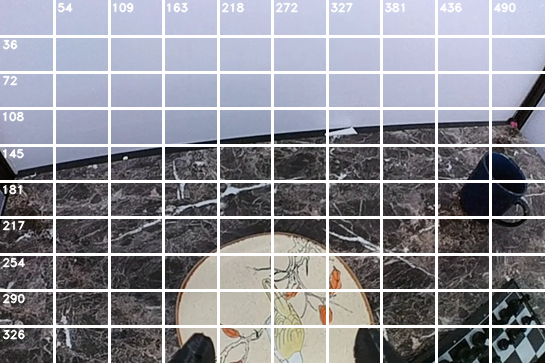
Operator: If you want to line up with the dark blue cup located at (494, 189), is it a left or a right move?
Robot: Right!
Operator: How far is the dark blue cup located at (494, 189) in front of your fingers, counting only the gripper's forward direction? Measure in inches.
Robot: Something like 10.8 in.
